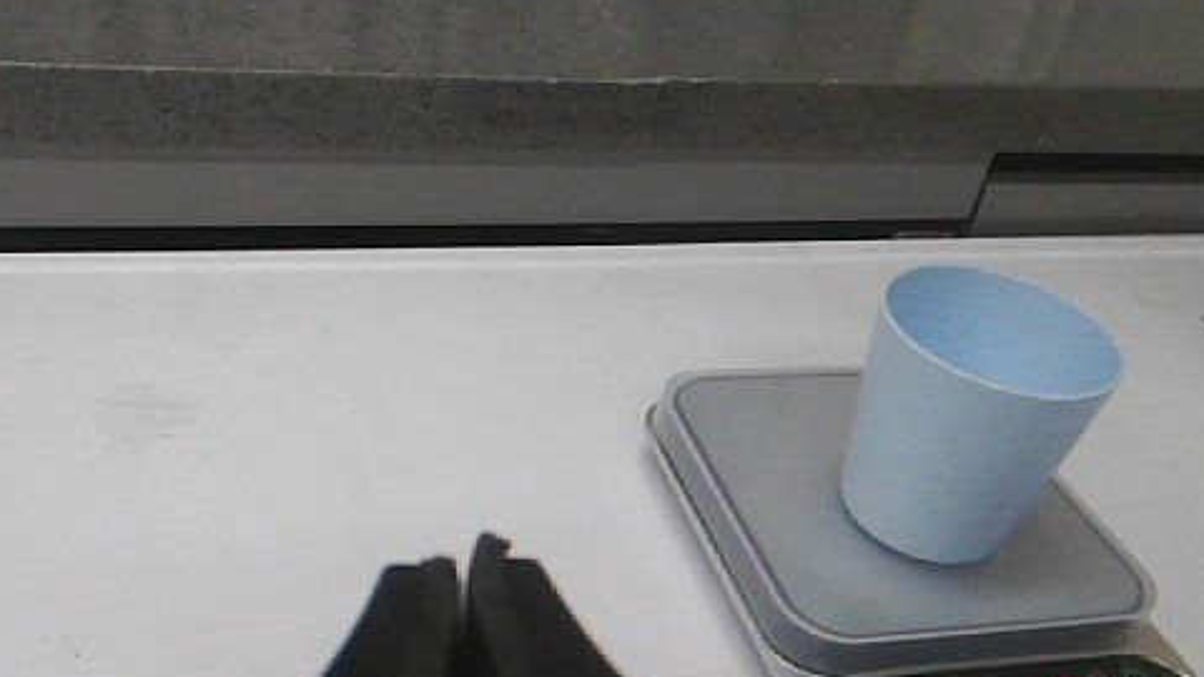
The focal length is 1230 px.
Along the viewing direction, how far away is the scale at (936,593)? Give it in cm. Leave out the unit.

41.7

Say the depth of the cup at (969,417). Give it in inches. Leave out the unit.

15.1

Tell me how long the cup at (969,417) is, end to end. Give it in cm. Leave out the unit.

10.4

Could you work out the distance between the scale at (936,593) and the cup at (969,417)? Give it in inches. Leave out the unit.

2.7

